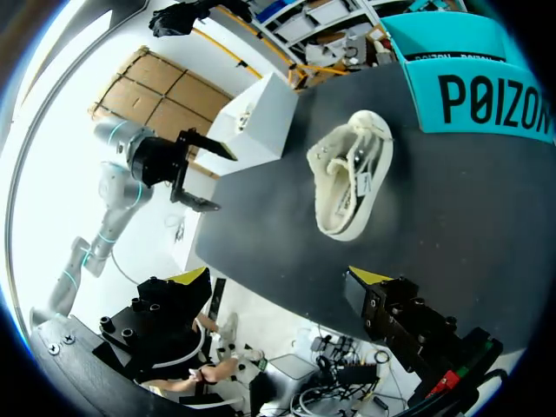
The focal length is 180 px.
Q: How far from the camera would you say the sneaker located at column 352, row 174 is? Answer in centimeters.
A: About 23.6 cm.
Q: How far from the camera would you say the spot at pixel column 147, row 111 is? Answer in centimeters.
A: About 103.6 cm.
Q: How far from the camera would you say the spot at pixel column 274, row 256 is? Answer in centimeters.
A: About 40.0 cm.
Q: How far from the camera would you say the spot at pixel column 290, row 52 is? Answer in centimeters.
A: About 176.5 cm.
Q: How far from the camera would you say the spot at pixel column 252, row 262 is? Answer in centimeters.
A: About 44.3 cm.
